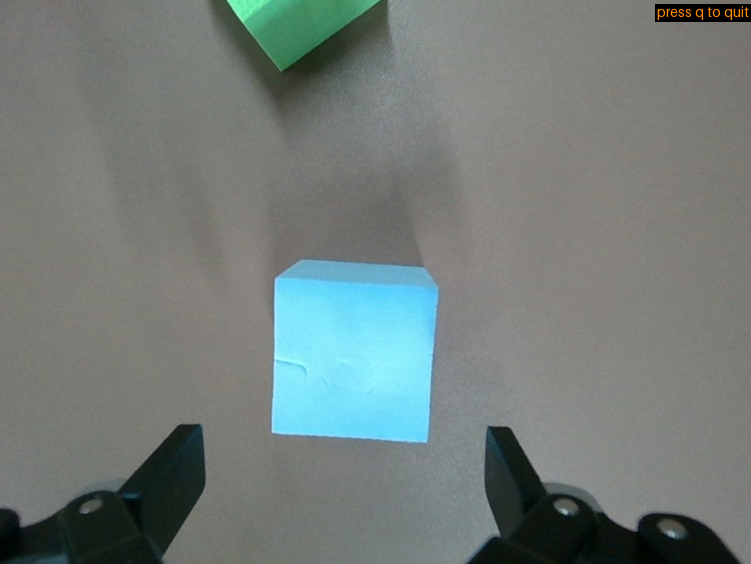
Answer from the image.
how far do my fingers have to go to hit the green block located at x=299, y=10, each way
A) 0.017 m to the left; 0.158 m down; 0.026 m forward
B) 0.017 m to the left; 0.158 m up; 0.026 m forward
B) 0.017 m to the left; 0.158 m up; 0.026 m forward
